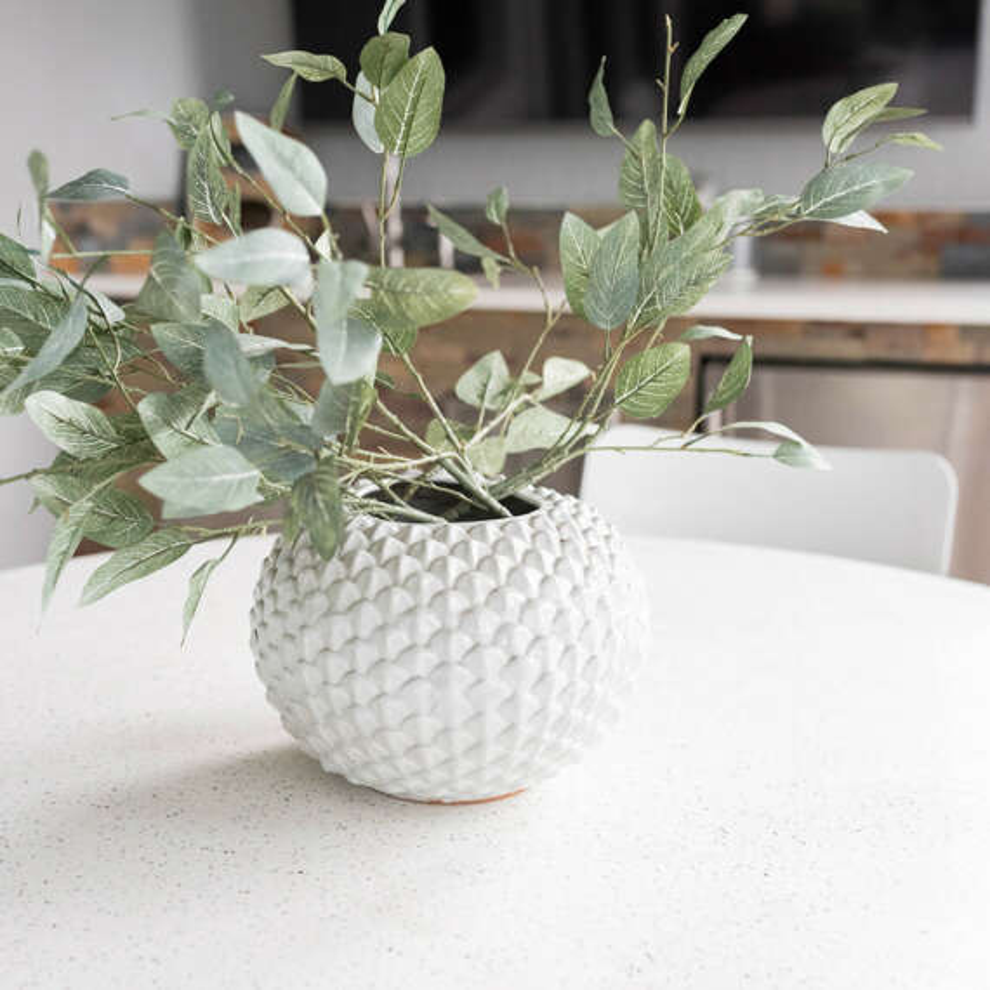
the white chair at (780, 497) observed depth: 2.14 m.
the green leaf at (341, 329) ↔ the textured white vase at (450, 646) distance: 0.25 m.
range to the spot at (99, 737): 1.35 m.
